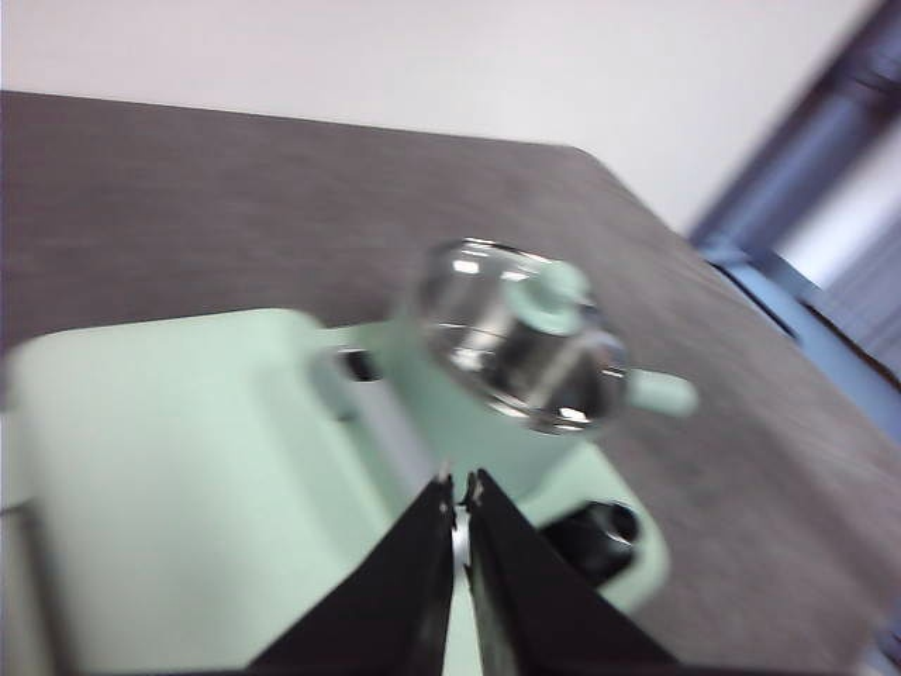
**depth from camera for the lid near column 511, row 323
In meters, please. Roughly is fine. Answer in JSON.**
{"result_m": 0.39}

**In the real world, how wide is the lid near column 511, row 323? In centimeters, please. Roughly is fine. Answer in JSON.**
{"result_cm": 14}

